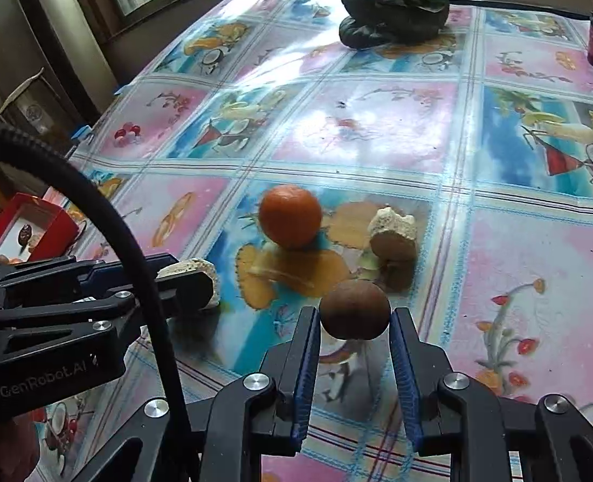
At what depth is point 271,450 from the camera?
68mm

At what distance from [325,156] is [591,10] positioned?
125.6cm

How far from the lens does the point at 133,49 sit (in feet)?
5.139

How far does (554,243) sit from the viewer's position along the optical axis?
133 millimetres

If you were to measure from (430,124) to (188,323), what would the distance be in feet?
0.686

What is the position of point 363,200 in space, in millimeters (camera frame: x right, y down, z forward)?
(40, -24, 194)

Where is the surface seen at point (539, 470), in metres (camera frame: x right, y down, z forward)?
(0.051, 0.053, 0.046)

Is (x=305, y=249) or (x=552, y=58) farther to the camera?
(x=552, y=58)

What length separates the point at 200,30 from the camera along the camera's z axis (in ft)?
1.444

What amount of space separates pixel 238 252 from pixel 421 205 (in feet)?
0.369

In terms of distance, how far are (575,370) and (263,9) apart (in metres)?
0.564

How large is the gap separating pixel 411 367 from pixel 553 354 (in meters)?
0.081

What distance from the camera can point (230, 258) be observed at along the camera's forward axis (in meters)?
0.202

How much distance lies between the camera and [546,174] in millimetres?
158

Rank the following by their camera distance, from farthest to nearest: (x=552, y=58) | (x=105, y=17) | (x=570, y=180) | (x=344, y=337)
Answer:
(x=105, y=17) > (x=552, y=58) > (x=570, y=180) > (x=344, y=337)

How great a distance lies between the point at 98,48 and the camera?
59.32 inches

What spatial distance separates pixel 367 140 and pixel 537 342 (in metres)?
0.172

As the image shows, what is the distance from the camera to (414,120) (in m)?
0.225

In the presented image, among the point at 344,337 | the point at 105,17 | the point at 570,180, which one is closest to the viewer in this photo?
the point at 344,337

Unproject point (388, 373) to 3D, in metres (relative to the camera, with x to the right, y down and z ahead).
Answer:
(0.038, 0.057, 0.130)

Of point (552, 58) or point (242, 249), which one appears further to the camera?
point (552, 58)

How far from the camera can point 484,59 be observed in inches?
10.23

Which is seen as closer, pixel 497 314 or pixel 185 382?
pixel 497 314
